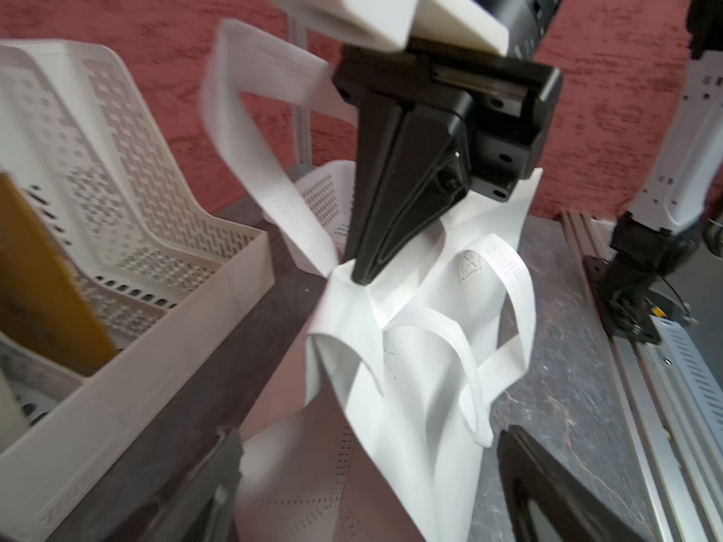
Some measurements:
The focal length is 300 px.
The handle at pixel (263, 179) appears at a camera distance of 128 mm.
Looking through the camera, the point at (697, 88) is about 305 mm away.
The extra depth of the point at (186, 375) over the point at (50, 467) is 114 mm.
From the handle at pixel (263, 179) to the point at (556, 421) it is 384 mm.
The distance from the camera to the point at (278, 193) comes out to 133 mm.
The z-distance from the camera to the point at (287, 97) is 156 mm.
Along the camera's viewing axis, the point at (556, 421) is 335 mm out.
